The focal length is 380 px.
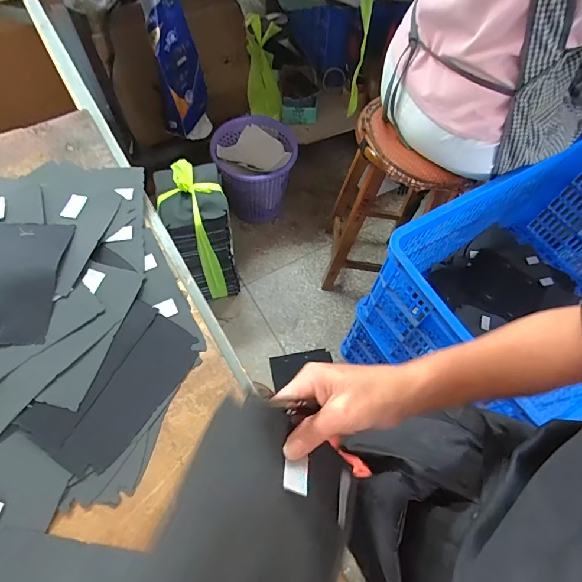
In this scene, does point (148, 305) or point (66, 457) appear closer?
point (66, 457)

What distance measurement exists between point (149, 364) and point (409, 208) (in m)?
0.799

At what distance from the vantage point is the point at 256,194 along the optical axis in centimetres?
136.5

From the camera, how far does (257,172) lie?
125.7 cm

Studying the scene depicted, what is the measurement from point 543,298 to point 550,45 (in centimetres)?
63.7

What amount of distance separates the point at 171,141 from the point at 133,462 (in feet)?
5.109

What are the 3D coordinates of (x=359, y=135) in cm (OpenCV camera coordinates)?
(16.3, -36.9, 90.4)

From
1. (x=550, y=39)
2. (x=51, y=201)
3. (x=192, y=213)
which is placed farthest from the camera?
(x=192, y=213)

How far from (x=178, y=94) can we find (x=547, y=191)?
45.17 inches

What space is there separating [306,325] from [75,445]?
98.3 centimetres

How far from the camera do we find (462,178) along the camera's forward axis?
0.810 m

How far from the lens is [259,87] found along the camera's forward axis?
67.34 inches

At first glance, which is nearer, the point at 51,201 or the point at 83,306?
the point at 83,306

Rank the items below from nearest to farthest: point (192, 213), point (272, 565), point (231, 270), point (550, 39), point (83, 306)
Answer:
point (272, 565) < point (83, 306) < point (550, 39) < point (192, 213) < point (231, 270)

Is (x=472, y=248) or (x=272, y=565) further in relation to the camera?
(x=472, y=248)

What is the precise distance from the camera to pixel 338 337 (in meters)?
1.280

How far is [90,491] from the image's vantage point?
349 mm

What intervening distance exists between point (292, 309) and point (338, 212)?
37.5 centimetres

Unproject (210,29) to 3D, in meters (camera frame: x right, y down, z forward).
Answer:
(-0.309, -1.007, 1.481)

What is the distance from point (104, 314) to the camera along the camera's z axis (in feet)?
1.369

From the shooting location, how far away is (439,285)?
98.8cm

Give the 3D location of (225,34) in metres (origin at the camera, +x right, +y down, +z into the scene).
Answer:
(-0.262, -1.027, 1.541)

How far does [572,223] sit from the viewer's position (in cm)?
97.7
